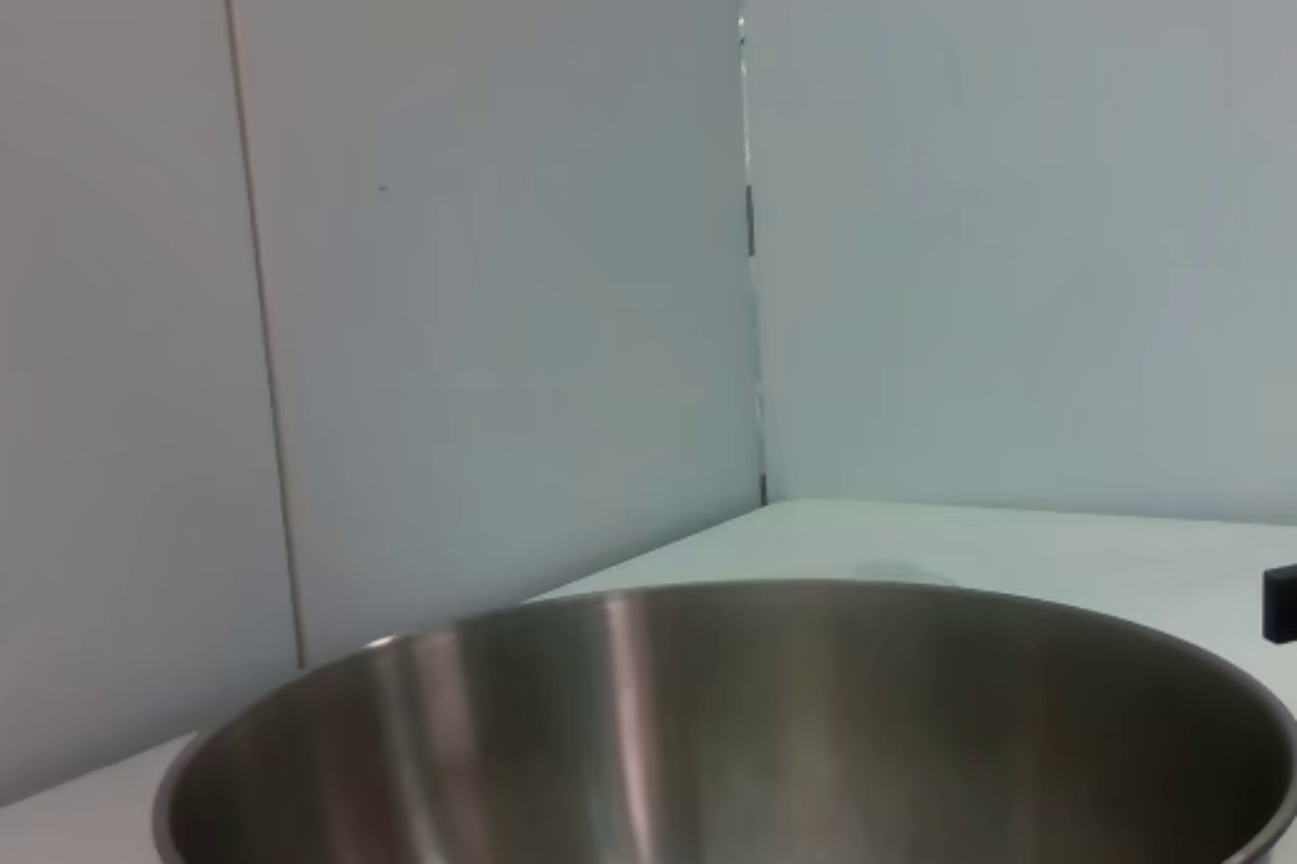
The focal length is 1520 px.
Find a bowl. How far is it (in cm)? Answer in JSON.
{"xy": [649, 742], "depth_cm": 40.8}
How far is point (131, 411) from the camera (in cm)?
59.1
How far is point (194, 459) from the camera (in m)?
0.62
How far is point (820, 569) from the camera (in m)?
0.80
